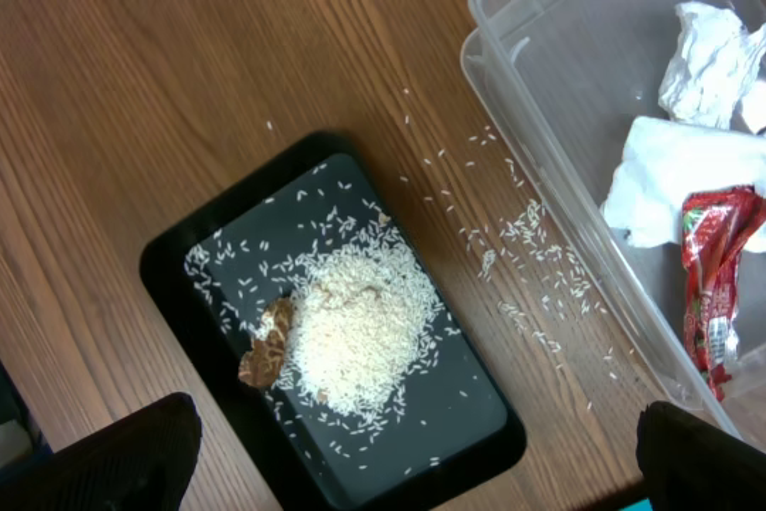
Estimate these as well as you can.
Am I, at my fingertips, closer than 0.5 meters to the black tray at (458,426)?
Yes.
Is the brown food scrap at (264,361) sitting left or right of the fingertips?
Left.
Can you tell how far the brown food scrap at (264,361) is from the camera, in m?
Approx. 0.348 meters.
Gripper needs to go left or right to reach the small red wrapper at (724,215)?
Right.
Going 0.11 meters along the direction the fingers point: short of the small red wrapper at (724,215) still?
Yes.
